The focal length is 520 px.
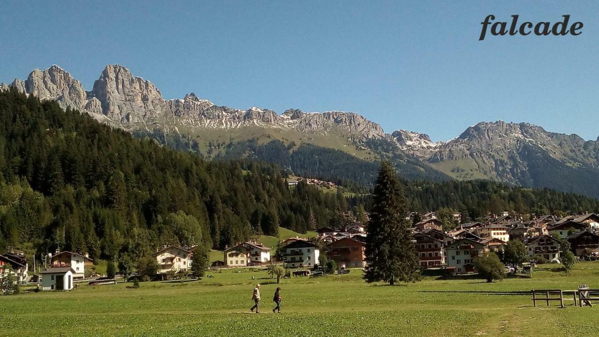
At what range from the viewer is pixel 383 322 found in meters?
29.6

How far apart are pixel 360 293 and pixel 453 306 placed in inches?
692

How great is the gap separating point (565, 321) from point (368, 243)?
45.4 m

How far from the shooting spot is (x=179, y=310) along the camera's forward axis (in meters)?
41.9

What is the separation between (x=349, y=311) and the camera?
124ft

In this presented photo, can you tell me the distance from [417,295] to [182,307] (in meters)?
23.8

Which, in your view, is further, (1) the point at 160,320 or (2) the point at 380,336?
(1) the point at 160,320

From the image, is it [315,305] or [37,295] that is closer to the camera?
[315,305]

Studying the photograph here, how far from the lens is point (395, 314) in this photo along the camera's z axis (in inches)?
1320

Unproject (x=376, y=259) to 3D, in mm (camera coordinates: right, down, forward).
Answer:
(10814, 12709, 71938)

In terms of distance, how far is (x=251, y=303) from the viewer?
46.9 m

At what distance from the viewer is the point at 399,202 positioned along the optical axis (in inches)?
2889

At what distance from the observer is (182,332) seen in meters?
26.5

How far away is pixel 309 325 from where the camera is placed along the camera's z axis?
1128 inches

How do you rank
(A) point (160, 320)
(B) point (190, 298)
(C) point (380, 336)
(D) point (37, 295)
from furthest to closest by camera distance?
(D) point (37, 295) → (B) point (190, 298) → (A) point (160, 320) → (C) point (380, 336)

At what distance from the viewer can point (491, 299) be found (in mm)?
45250

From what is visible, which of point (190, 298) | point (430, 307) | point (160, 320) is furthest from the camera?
point (190, 298)

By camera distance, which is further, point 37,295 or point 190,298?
point 37,295

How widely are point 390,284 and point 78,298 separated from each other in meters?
40.0

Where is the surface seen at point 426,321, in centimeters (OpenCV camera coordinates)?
(736, 888, 2984)

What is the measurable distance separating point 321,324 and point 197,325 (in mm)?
7111

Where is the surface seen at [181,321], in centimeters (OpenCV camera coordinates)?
(-734, 952, 3200)

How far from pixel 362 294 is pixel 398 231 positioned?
18310 mm
